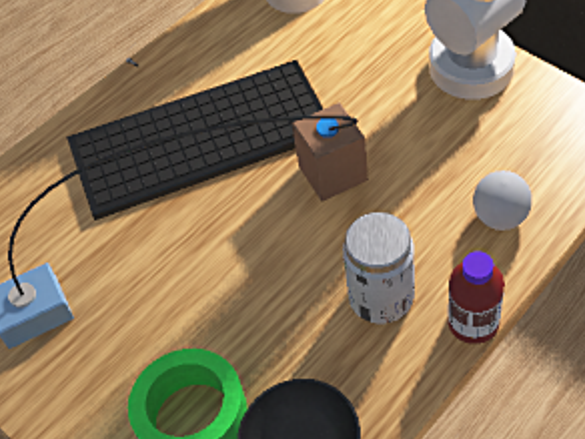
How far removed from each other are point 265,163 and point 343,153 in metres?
0.131

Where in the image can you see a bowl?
(299, 437)

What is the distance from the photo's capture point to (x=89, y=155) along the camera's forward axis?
1.227 m

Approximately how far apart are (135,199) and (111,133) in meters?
0.106

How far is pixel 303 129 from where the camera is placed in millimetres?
1127

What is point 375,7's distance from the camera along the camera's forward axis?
53.09 inches

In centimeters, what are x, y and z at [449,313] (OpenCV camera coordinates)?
(16.4, 9.8, 103.4)

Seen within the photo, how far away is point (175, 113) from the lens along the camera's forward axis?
1251 millimetres

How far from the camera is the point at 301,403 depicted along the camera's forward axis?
40.12 inches

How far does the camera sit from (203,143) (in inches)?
47.98

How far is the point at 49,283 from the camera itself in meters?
1.103

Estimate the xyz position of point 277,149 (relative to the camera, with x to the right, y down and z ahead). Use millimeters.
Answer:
(-18, -85, 1208)

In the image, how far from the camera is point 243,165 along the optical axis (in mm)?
1208

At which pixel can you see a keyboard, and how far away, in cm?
(193, 153), 121.1 cm

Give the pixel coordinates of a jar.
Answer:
(379, 267)
